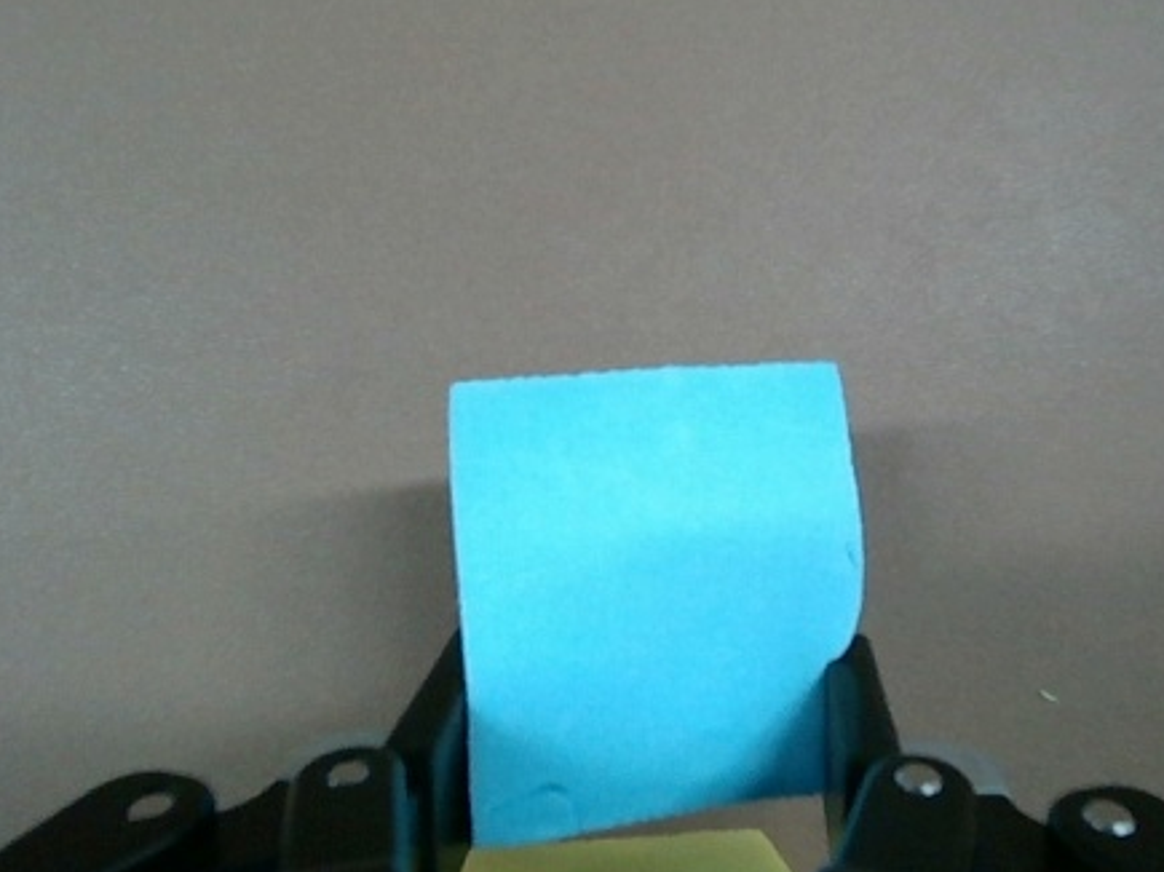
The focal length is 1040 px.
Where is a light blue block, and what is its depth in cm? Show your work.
Location: (659, 557)
Opposite edges: (647, 369), (676, 812)
Size in the image = √((676 - 647)² + (812 - 369)²) = 444 px
Physical size ≈ 5.8 cm
Distance from the camera = focal length · physical size / size in the image = 1040 · 5.8 / 444 = 13.6 cm
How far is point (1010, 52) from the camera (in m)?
0.24
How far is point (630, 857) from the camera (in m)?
0.17
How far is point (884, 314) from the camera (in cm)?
22.4
